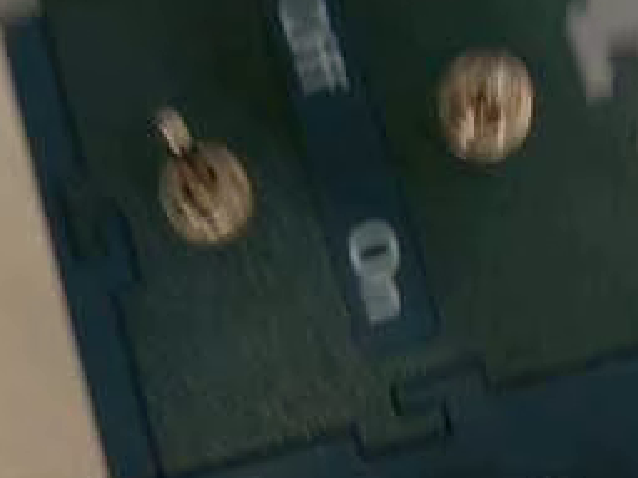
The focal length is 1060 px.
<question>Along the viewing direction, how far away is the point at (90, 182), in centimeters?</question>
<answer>20.6 centimeters</answer>
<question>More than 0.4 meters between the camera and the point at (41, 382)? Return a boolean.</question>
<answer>false</answer>
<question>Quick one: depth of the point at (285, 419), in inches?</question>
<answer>7.5 inches</answer>
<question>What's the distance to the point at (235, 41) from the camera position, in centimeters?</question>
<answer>20.8 centimeters</answer>
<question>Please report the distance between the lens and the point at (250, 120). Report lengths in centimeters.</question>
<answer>20.4 centimeters</answer>
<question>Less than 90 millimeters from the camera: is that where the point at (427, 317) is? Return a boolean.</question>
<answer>false</answer>
